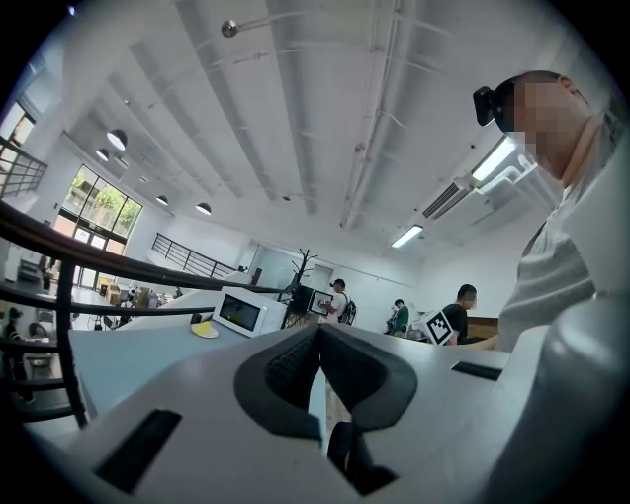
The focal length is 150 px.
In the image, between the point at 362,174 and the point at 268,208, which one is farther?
the point at 268,208

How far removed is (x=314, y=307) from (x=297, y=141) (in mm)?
3299

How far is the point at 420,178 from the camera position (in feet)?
7.032

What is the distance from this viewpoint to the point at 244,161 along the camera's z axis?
350.8 cm

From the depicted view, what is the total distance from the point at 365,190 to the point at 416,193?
3.412 feet

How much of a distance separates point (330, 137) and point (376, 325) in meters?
4.841

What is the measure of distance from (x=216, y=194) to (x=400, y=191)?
658.5cm

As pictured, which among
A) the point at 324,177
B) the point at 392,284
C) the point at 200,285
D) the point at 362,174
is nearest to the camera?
the point at 200,285

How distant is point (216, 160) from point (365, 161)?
4320 mm

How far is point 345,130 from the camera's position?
6.581 ft

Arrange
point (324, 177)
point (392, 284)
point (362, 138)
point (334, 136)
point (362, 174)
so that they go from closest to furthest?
point (362, 138) → point (334, 136) → point (362, 174) → point (324, 177) → point (392, 284)

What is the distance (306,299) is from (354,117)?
313.6 cm

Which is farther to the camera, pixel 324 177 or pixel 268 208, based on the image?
pixel 268 208

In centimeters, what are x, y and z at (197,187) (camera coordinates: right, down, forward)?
(-469.2, -255.7, 480.4)

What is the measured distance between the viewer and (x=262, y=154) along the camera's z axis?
10.596 ft

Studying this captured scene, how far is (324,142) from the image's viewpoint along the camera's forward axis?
93.51 inches

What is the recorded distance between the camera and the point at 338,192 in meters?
3.644

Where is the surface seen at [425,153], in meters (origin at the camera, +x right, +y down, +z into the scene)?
(1.668, -1.484, 1.701)

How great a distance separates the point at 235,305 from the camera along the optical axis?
0.888m

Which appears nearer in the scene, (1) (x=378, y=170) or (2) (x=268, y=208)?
(1) (x=378, y=170)

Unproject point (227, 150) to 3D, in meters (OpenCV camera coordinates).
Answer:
(-2.302, -2.686, 3.175)

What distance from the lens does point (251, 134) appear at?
2645mm

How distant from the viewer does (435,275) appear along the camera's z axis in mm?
3602
